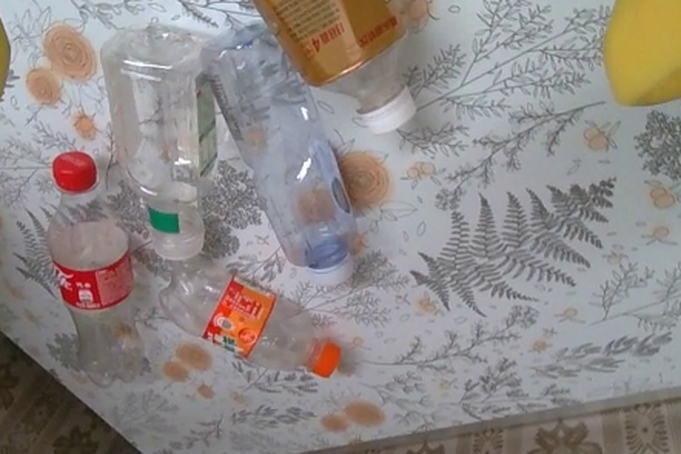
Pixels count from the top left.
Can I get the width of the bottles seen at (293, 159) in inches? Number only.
2.0
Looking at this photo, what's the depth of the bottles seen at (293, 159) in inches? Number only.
15.0
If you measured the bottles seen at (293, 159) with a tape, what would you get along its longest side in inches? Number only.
6.8
